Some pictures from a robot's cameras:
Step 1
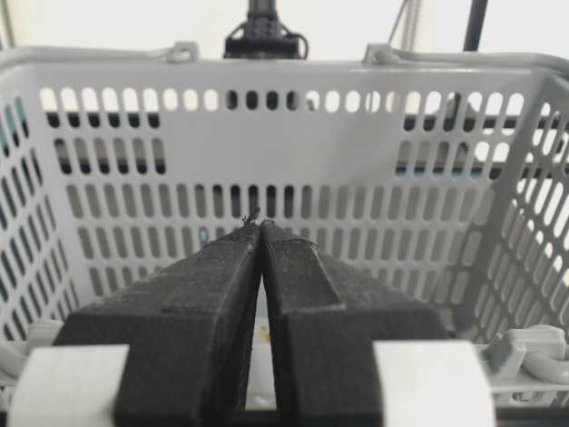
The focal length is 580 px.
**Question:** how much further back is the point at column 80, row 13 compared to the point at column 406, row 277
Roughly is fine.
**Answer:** ~45 centimetres

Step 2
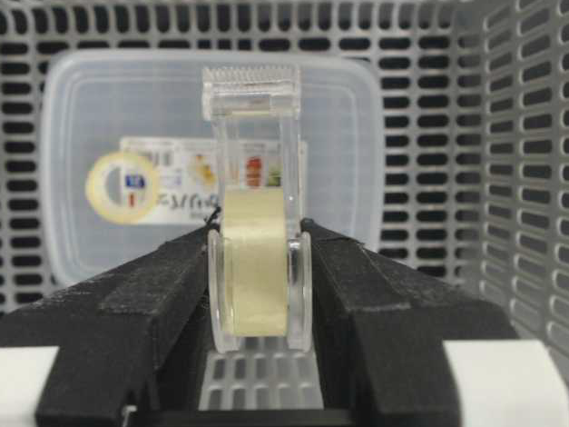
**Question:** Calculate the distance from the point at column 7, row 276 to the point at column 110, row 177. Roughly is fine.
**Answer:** ~14 centimetres

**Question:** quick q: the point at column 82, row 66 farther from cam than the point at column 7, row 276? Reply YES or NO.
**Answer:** NO

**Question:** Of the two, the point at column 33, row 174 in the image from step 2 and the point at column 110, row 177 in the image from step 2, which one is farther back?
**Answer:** The point at column 33, row 174 in the image from step 2

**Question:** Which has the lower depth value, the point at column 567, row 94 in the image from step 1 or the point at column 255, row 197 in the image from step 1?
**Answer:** The point at column 567, row 94 in the image from step 1

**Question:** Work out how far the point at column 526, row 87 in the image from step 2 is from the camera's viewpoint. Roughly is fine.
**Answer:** ~37 centimetres

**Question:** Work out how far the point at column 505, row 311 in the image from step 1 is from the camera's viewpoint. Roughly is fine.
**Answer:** ~50 centimetres

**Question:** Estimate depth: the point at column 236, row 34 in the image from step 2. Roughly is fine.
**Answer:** ~41 centimetres

